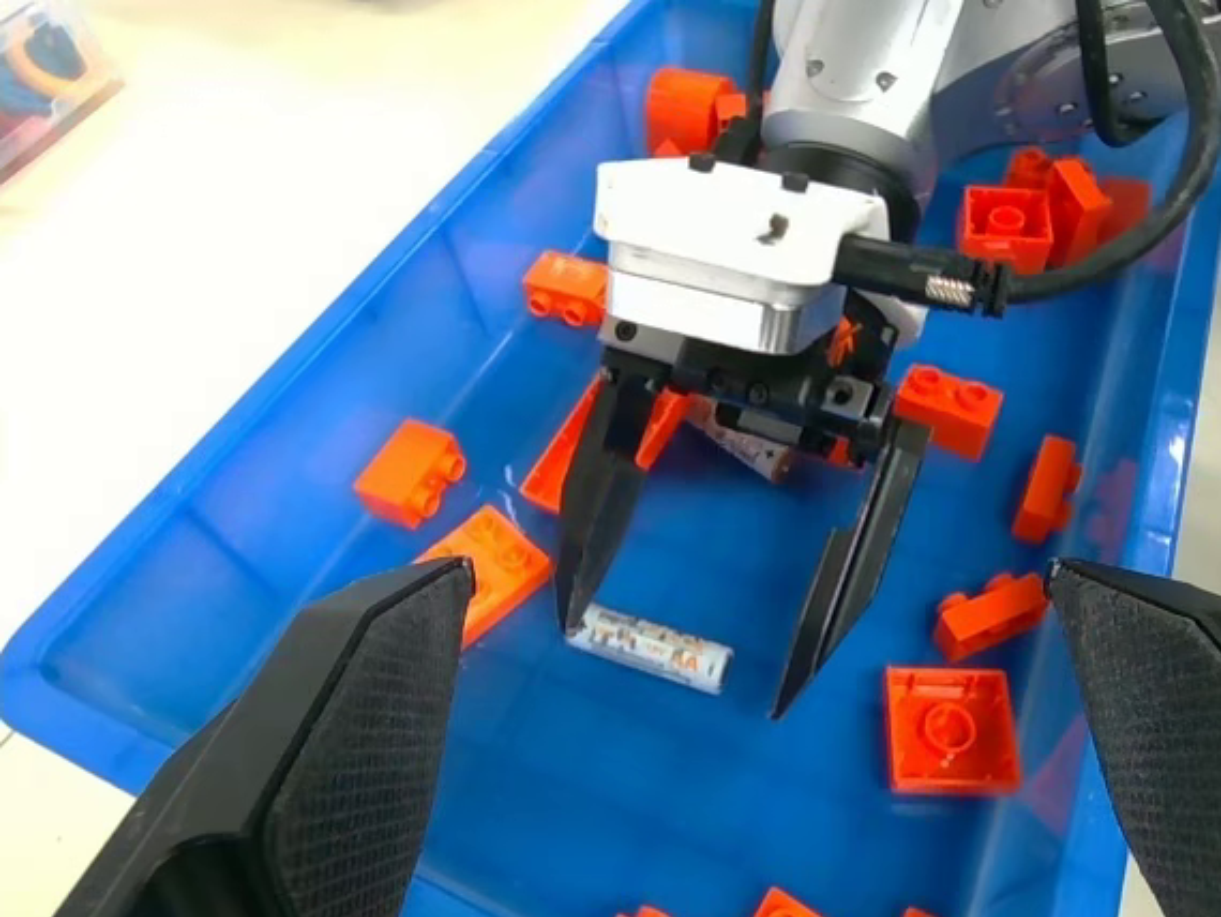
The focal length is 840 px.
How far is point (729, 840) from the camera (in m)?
0.21
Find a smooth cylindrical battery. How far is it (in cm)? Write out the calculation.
Location: (650, 641)
Edges: (580, 624), (724, 672)
Size in the image = √((724 - 580)² + (672 - 624)²) = 152 px
Physical size ≈ 4.4 cm
Distance = focal length × physical size / size in the image = 840 × 4.4 / 152 = 24.3 cm
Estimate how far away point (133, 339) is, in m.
0.34
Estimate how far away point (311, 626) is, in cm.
7.5
